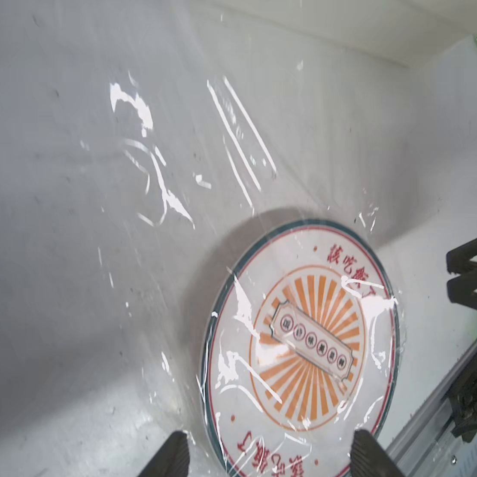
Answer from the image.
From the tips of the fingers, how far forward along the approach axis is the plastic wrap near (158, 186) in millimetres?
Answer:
104 mm
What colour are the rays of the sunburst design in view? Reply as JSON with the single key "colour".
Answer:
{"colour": "orange"}
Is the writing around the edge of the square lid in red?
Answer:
The writing is red, but the item it is on is round, not square.
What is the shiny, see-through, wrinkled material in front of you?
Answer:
It looks like clear plastic film or wrap.
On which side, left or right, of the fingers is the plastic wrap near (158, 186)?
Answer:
Left
